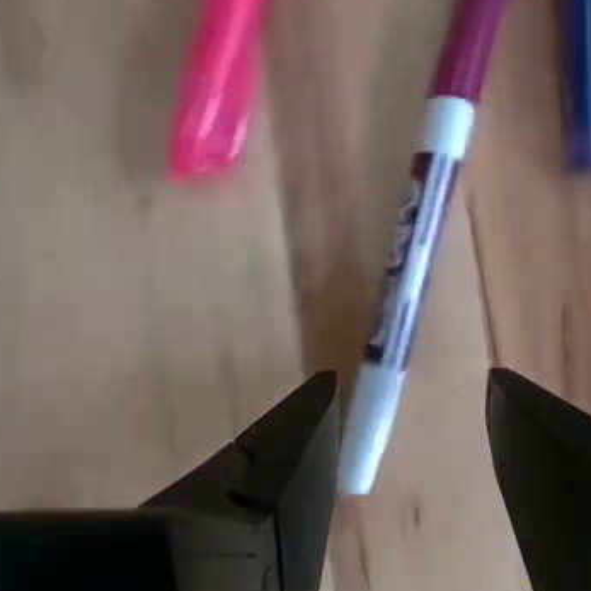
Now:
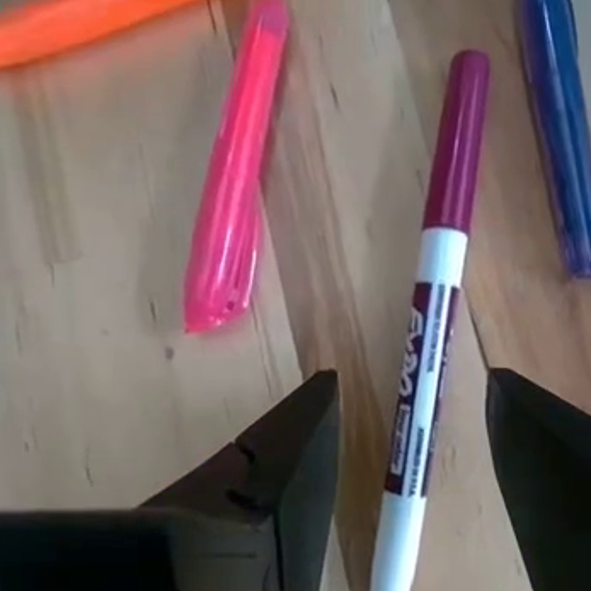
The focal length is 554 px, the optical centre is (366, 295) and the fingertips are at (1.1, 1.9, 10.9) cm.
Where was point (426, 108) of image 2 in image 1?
out of view
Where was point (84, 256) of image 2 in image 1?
[56, 82]
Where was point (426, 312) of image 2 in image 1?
[425, 183]
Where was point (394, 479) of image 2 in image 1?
[374, 350]
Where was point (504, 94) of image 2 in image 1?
out of view
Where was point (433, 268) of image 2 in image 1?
[437, 138]
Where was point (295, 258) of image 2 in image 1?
[290, 105]
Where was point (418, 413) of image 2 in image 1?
[405, 286]
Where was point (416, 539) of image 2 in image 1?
[392, 412]
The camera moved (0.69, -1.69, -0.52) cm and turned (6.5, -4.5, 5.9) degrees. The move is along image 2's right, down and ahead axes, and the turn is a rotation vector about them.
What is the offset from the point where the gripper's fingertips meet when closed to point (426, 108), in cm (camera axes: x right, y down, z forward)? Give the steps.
Match in image 1: out of view, so can't triangulate
Depth by eye ≈ 14.6 cm
Right of the camera = (x − centre x) × depth ÷ focal length = (426 − 366) × 14.6 ÷ 554 = 1.6 cm
Down from the camera = (y − centre y) × depth ÷ focal length = (108 − 295) × 14.6 ÷ 554 = -4.9 cm
From the fingertips = (right, down, depth) − fingertips = (1.6, -4.9, 14.6) − (1.1, 1.9, 10.9) = (0.5, -6.8, 3.7) cm
Between the fingers? no
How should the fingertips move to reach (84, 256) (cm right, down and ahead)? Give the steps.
Match in image 1: (56, 82)
Lens distortion: small
Corrected for the turn = (56, 82) rotated by (-6.5, 4.5, -5.9) degrees = (104, 186)
Parallax in y = 186 − 256 = -70 px
Pixels from centre = 186 − 295 = -109 px
Depth = (focal length × move down − pixels from centre × move ahead) ÷ parallax = (554 × (-1.69) − (-109) × (-0.52)) ÷ (-70) = (-936.26 − 56.68) ÷ (-70) = -992.94 ÷ (-70) = 14.2 cm
Right of the camera = (x − centre x) × depth ÷ focal length = (84 − 366) × 14.2 ÷ 554 = -7.2 cm
Down from the camera = (y − centre y) × depth ÷ focal length = (256 − 295) × 14.2 ÷ 554 = -1.0 cm
From the fingertips = (right, down, depth) − fingertips = (-7.2, -1.0, 14.2) − (1.1, 1.9, 10.9) = (-8.3, -2.9, 3.3) cm
Between the fingers? no
